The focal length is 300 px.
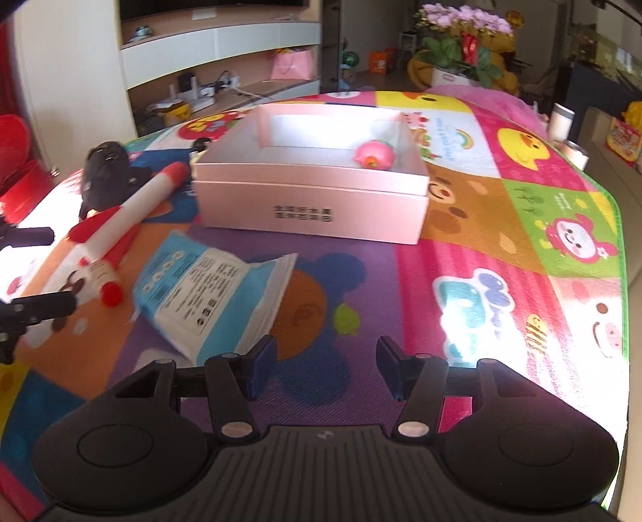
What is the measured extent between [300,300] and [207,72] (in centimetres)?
199.8

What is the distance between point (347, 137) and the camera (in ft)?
1.234

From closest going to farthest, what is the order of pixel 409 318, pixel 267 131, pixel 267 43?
pixel 409 318, pixel 267 131, pixel 267 43

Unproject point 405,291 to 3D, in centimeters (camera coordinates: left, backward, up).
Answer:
(-6.1, -22.2, -1.6)

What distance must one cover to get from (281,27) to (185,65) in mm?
829

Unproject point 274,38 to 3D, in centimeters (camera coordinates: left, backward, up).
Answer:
(33.3, -151.1, 152.3)

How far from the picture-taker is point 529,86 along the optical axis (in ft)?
8.310

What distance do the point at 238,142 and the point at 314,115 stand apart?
112 millimetres

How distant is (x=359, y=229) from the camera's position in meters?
0.252

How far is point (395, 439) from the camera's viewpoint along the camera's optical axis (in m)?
0.055

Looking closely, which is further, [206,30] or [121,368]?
[206,30]

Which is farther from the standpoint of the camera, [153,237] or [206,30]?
[206,30]

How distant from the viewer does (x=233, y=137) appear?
0.962 feet

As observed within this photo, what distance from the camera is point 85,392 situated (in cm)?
14.9

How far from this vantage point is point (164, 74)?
1026 millimetres

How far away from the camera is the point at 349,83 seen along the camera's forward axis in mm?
2736

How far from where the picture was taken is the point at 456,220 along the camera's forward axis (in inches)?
11.63

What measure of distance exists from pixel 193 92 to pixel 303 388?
1.909m

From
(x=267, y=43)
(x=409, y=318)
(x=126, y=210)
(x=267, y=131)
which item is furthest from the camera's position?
(x=267, y=43)

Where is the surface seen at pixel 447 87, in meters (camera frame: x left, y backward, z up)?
(-0.367, -0.726, 0.552)

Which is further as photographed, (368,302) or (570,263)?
(570,263)

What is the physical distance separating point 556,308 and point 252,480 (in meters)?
0.325

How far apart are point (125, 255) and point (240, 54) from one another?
1694mm
